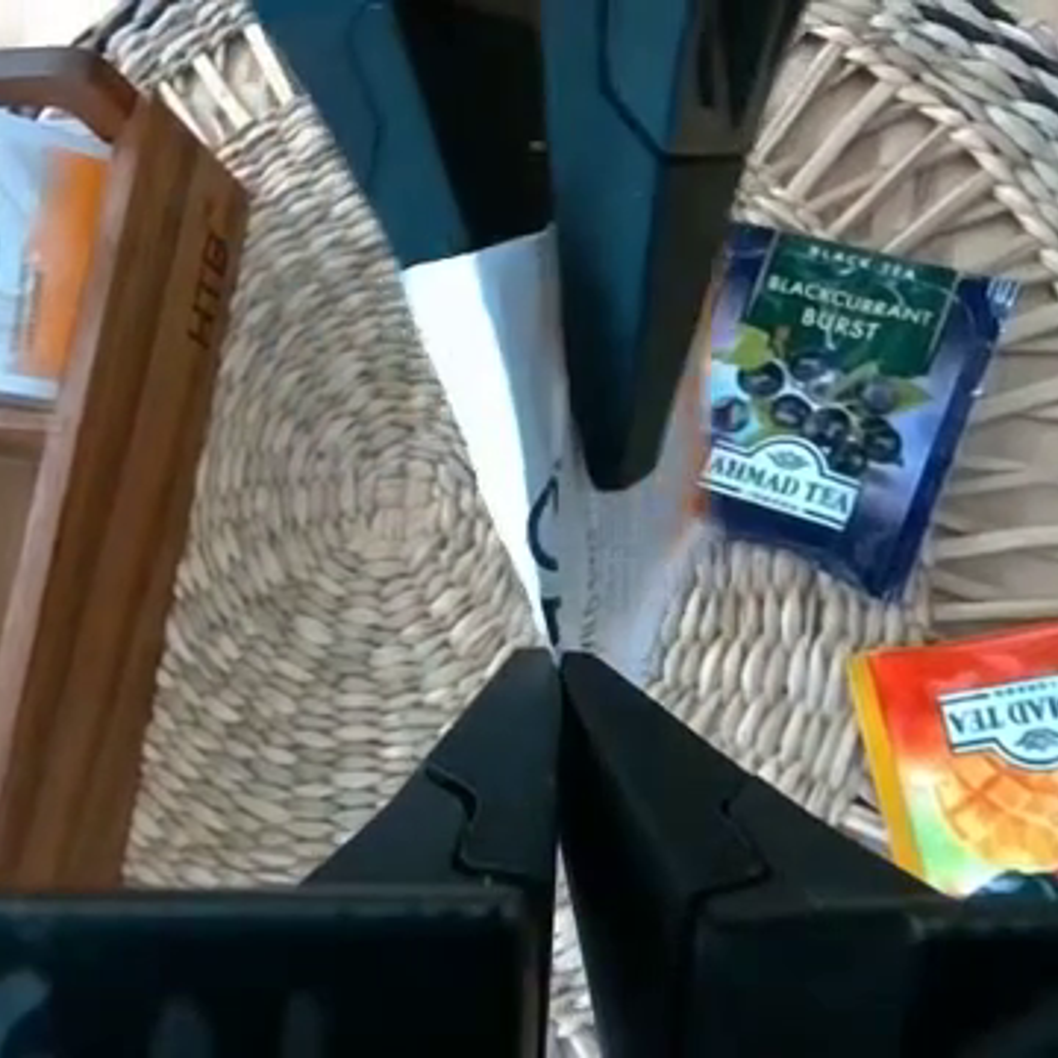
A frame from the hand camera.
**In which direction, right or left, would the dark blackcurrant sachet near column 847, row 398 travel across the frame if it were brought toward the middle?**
left

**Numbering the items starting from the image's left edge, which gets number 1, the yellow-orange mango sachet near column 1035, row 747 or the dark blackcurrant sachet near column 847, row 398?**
the dark blackcurrant sachet

